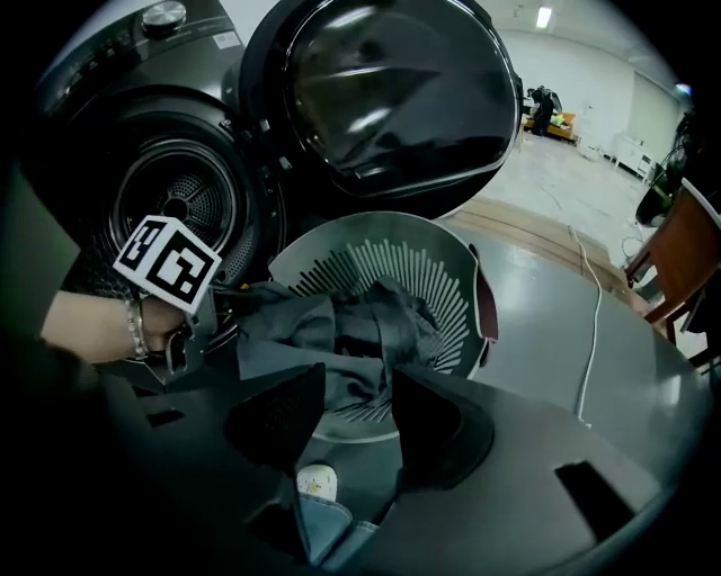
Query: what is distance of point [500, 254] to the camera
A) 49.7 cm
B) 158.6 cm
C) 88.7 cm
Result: A
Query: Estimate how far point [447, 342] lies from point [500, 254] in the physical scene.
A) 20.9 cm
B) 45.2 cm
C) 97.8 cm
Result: B
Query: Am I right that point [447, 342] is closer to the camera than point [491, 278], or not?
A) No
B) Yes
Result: B
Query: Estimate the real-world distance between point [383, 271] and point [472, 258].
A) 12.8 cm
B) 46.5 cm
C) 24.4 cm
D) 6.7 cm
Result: C
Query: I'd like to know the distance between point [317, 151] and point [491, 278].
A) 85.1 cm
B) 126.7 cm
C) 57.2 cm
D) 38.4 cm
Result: C
